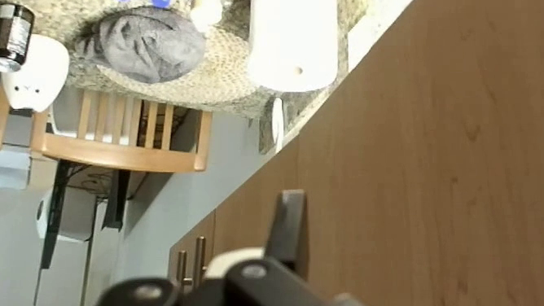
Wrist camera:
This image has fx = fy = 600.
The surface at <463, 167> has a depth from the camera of 0.30 m.
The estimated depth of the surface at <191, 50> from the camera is 1.24 m.
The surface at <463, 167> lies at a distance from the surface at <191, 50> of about 1.00 m.
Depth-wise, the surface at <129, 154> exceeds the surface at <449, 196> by 1.49 m.
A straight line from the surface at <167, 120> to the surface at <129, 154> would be 0.16 m long.
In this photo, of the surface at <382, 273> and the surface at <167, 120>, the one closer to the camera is the surface at <382, 273>.
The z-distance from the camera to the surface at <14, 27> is 1.19 m.
